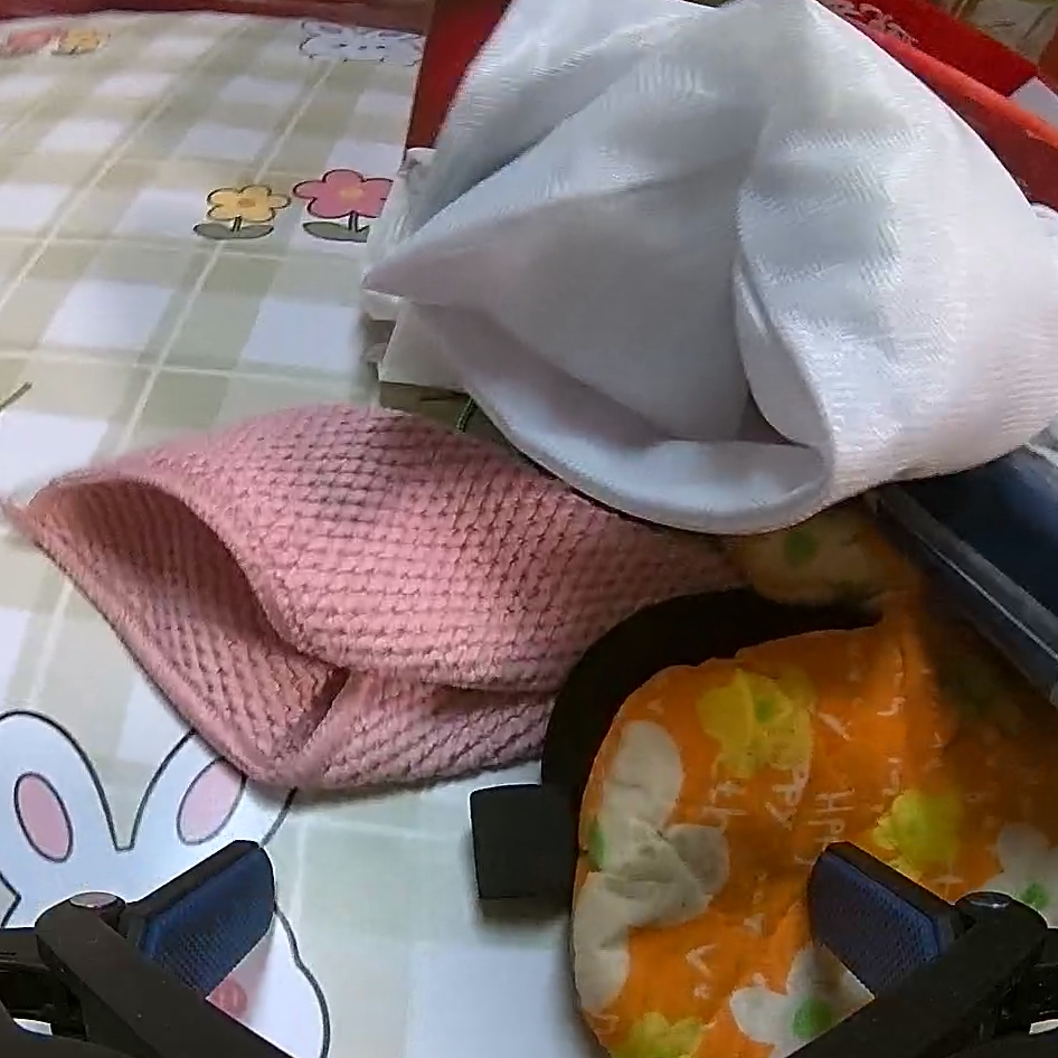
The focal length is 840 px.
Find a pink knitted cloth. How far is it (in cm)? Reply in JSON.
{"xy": [359, 596], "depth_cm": 15.5}
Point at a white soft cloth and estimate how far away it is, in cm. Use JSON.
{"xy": [657, 157], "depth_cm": 11.4}
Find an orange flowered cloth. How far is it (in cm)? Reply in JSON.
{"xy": [893, 737], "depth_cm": 14.3}
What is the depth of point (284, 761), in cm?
16.1
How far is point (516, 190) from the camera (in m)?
0.12
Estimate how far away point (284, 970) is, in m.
0.15
